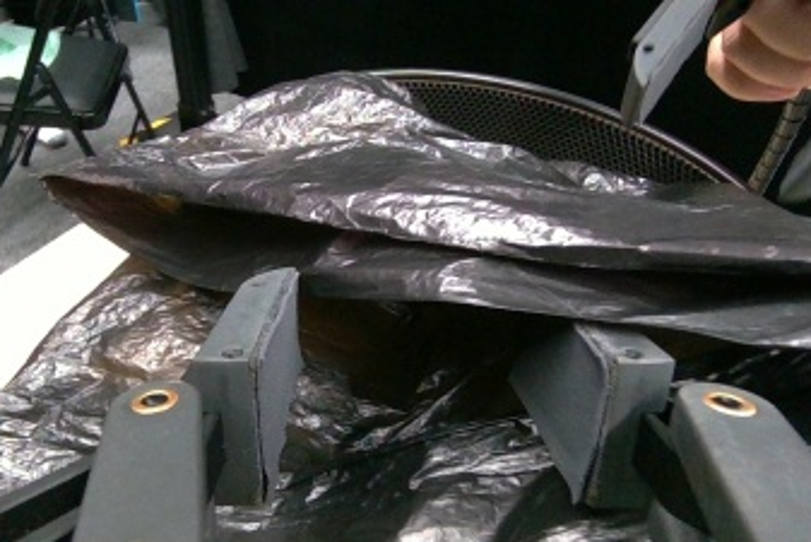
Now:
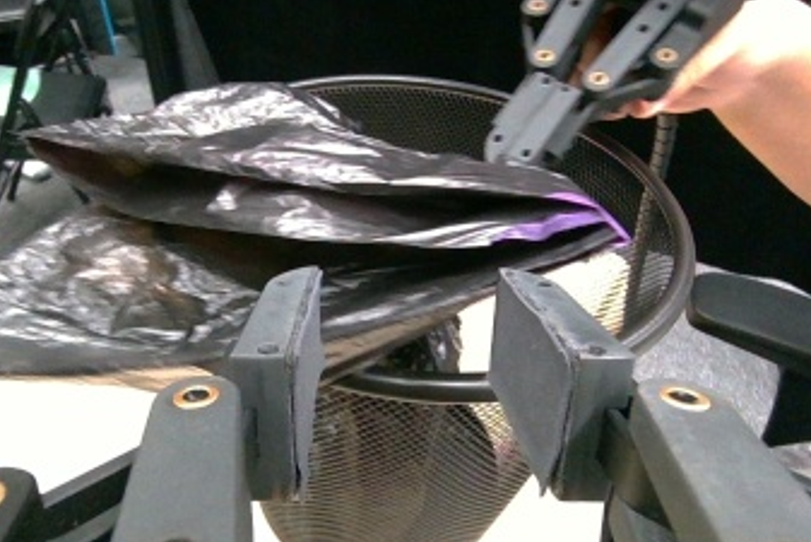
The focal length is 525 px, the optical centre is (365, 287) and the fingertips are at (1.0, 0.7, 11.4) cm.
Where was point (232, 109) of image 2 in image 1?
[300, 118]
